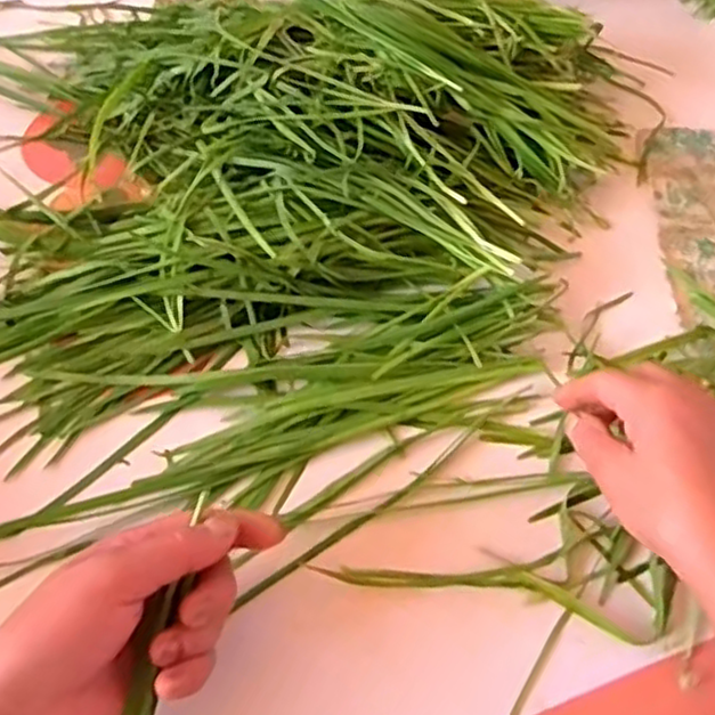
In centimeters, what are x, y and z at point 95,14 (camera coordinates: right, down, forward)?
(-21.9, -29.2, 65.7)

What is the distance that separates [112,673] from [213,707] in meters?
0.060

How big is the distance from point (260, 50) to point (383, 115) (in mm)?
105

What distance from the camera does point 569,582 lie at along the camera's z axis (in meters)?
0.407

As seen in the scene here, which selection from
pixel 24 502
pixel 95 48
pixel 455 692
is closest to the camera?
pixel 455 692

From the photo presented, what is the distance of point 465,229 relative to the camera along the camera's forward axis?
48.8 cm

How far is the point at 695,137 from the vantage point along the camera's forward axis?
586 millimetres

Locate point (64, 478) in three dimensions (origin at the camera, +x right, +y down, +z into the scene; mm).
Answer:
(-156, 63, 433)

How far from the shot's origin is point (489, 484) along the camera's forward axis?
43.5 centimetres

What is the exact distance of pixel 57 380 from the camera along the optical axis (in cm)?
46.3

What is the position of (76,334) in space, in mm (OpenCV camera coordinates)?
(-164, -15, 472)

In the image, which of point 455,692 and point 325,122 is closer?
point 455,692

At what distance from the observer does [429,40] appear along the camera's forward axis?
547 millimetres

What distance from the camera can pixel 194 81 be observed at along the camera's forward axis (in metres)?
0.553

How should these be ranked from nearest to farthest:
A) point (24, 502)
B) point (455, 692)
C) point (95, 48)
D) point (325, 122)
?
point (455, 692)
point (24, 502)
point (325, 122)
point (95, 48)

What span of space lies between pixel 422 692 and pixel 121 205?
0.349 metres

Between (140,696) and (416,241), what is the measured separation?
30.1cm

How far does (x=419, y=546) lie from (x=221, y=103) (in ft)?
1.091

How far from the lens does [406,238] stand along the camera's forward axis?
19.80 inches

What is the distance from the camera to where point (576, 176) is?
0.555m

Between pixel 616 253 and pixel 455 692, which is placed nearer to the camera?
pixel 455 692

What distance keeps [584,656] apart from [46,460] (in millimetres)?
300
